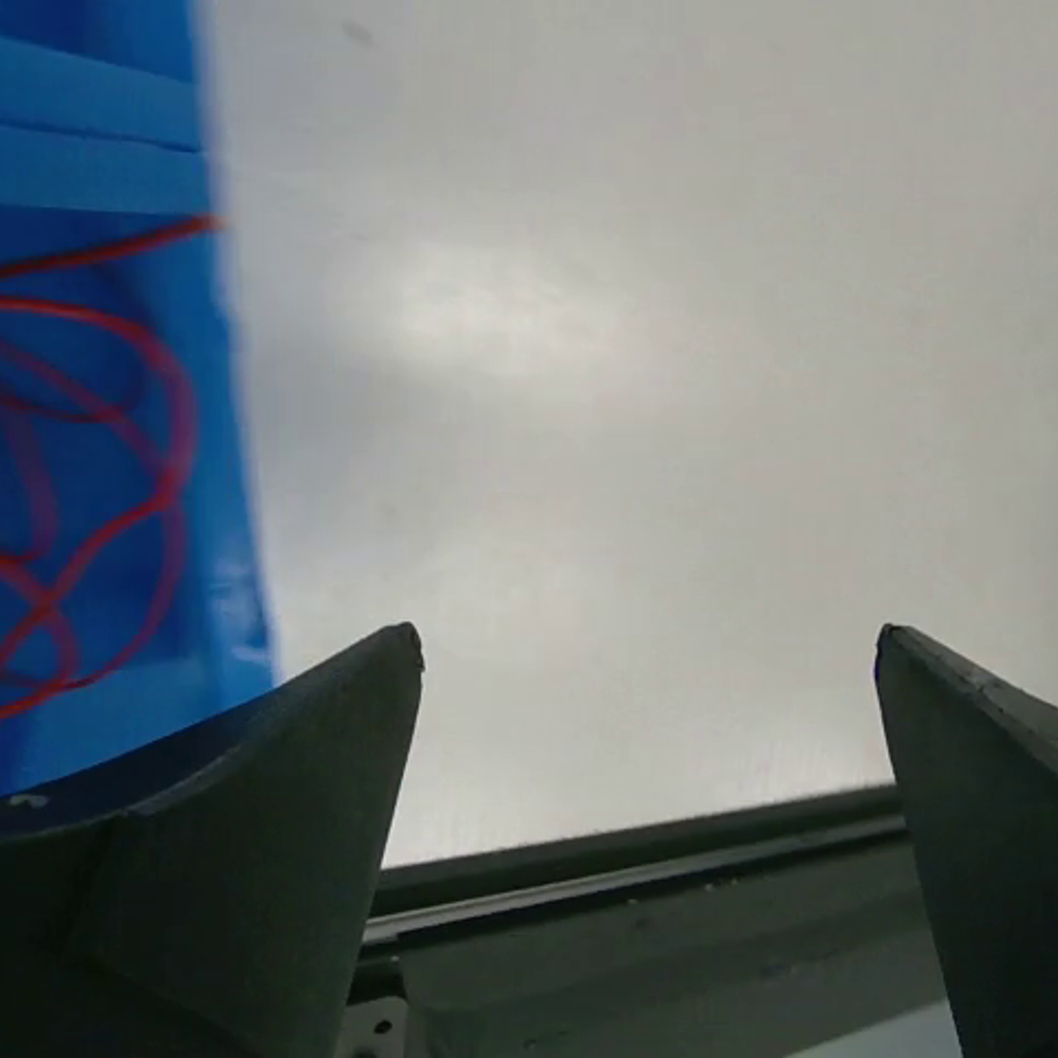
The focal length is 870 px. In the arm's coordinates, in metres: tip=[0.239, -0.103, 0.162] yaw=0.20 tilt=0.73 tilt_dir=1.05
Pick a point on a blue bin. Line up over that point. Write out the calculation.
Blue bin: at (73, 153)
Spot straight below the gripper: (397, 457)
Offset right in the picture: about -0.068 m
Offset up in the picture: about 0.080 m
Picture right, in the arm's axes = (cos(yaw), sin(yaw)) = (cos(0.20), sin(0.20)) = (0.980, 0.199)
Picture up, in the arm's axes = (-sin(yaw), cos(yaw)) = (-0.199, 0.980)
Move = offset right * picture right + offset up * picture up = -0.068 * (0.980, 0.199) + 0.080 * (-0.199, 0.980) = (-0.083, 0.065) m
New position = tip + move = (0.239, -0.103) + (-0.083, 0.065) = (0.156, -0.038) m
Distance to move = sqrt((-0.083)^2 + 0.065^2) = 0.105 m
Lined up before the move (within 0.02 m)? 0.105 >= 0.02, so no
